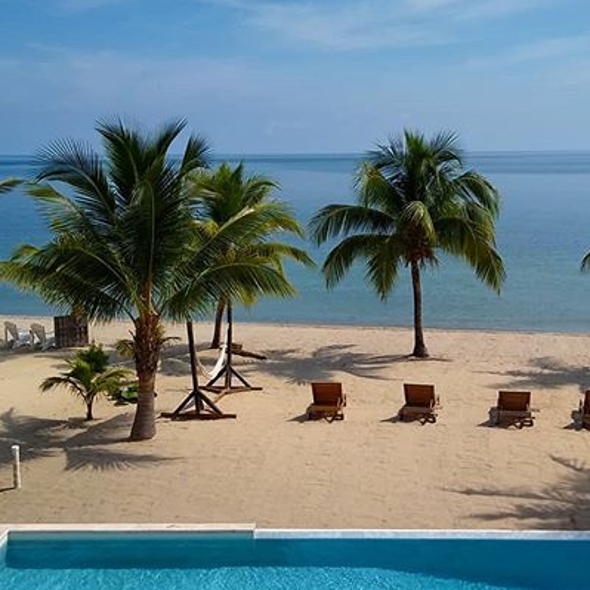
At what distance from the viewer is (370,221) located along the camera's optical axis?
63.1 feet

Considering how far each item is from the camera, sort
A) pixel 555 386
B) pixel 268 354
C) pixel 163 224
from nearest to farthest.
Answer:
1. pixel 163 224
2. pixel 555 386
3. pixel 268 354

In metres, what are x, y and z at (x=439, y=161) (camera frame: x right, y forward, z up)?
(3.30, 19.14, 3.04)

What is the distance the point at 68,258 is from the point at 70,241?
225mm

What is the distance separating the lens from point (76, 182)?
12061 millimetres

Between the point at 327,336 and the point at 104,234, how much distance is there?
12262 mm

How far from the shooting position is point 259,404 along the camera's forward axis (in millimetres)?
15065

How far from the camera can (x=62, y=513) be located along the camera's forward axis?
10.2 metres

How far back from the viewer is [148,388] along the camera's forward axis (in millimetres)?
12754

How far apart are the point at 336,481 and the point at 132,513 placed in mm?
2548

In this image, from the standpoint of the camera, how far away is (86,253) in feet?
39.1

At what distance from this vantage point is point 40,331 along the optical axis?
20.5 metres

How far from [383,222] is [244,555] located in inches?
441

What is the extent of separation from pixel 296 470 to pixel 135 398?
14.5 feet

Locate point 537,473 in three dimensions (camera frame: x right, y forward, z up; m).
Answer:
(3.18, 11.08, -2.34)

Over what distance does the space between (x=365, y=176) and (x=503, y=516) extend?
33.9ft

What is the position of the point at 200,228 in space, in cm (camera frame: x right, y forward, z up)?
(-148, 1347, 105)

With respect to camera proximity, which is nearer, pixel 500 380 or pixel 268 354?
pixel 500 380

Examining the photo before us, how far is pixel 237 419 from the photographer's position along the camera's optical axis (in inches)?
552

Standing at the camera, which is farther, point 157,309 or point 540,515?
point 157,309

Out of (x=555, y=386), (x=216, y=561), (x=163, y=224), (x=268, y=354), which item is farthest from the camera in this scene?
(x=268, y=354)

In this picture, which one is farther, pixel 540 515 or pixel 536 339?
pixel 536 339

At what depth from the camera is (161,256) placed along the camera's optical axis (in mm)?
12082
